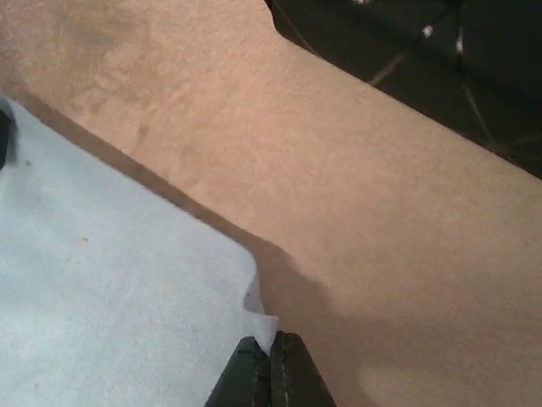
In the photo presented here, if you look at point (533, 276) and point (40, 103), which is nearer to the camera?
point (533, 276)

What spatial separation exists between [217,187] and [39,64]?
62 millimetres

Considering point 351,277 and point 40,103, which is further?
point 40,103

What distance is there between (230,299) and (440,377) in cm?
4.7

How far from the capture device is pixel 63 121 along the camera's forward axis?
115 mm

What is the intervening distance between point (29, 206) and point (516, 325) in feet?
0.38

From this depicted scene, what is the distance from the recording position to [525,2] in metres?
0.07

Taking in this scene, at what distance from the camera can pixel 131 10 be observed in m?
0.11

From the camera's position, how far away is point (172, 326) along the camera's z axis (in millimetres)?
102

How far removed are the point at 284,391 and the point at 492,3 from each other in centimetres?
6.8

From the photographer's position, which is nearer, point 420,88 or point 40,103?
point 420,88

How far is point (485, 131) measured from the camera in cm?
8.2

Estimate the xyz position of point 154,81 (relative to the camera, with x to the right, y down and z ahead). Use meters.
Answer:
(-0.029, -0.031, 0.110)

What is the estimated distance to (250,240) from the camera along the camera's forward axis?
101 mm

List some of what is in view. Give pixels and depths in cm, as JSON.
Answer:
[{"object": "cloth", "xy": [55, 314], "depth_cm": 10.9}]

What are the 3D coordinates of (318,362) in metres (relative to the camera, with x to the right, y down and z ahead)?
(0.010, 0.035, 0.096)

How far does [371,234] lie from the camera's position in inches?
3.76

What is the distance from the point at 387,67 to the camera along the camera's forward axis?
3.27 inches
